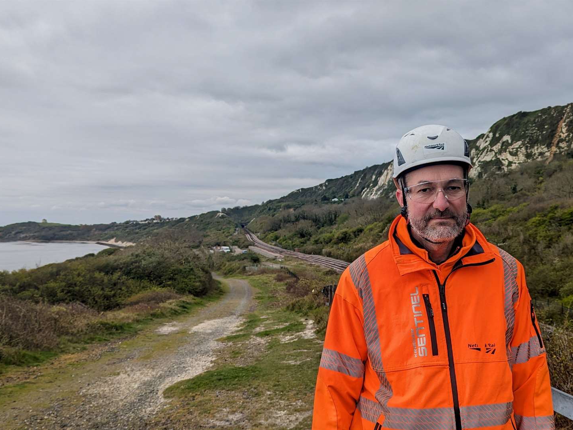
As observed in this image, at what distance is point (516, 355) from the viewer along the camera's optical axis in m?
1.70

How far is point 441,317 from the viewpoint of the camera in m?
1.63

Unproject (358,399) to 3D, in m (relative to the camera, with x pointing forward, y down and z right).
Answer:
(1.83, 0.97, 0.38)

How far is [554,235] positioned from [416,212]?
70.7 ft

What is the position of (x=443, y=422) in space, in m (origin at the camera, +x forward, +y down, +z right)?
(1.50, 0.92, 0.69)

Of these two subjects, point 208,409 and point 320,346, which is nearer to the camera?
point 208,409

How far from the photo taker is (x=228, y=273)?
41954mm

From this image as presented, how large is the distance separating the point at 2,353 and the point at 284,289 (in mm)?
15634

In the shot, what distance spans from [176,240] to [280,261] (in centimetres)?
1230

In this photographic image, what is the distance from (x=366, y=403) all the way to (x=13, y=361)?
32.4 feet

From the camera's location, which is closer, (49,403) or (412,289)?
(412,289)

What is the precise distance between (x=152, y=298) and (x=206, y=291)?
18.3 feet

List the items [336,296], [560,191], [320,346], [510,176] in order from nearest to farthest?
[336,296] < [320,346] < [560,191] < [510,176]

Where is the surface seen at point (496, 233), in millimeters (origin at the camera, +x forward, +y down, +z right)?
(21670, 1226, 13650)

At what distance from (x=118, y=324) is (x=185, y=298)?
23.8 feet

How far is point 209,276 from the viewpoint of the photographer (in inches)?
1068

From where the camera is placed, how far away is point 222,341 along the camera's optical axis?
11.0 meters

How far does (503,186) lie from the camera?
35.0 meters

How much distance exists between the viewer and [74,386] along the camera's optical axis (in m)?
7.69

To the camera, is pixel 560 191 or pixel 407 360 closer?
pixel 407 360

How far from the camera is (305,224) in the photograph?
71.6 meters

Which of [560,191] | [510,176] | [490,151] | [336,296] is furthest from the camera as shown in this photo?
[490,151]

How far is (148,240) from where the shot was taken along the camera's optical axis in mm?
30350
